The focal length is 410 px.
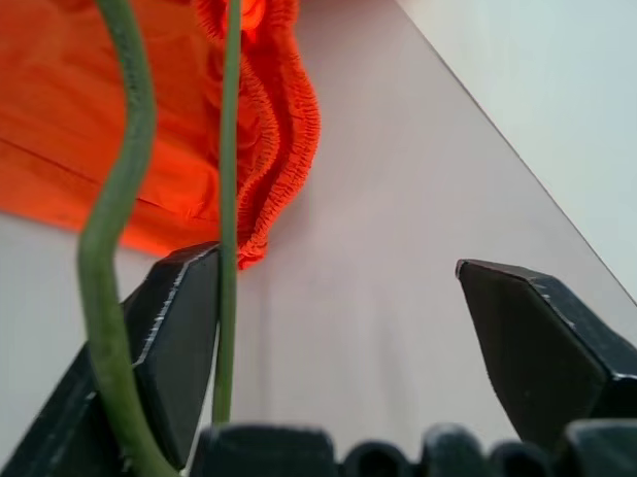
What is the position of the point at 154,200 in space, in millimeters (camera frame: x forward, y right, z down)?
(208, -84, -20)

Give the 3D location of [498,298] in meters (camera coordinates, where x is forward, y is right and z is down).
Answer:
(0.082, 0.036, 0.012)

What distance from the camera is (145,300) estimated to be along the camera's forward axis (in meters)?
0.064

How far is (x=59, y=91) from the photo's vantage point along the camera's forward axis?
0.737 ft

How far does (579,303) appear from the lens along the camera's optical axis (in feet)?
0.221

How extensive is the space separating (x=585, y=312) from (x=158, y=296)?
2.71 inches

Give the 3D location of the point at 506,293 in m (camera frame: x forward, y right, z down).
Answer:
(0.079, 0.036, 0.011)

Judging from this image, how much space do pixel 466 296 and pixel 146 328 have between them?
7.3 centimetres

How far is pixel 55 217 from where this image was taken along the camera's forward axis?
19.9 centimetres

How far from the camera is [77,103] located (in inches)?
8.82

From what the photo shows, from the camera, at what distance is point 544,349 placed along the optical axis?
0.219 feet

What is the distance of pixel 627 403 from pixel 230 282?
111 millimetres

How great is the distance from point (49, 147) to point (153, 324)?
0.203m

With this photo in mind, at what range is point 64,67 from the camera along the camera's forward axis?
22.8cm

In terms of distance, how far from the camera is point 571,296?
6.9 cm

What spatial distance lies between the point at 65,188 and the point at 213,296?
16.4 cm

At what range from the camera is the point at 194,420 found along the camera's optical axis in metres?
0.071

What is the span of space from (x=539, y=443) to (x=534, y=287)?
0.027 m
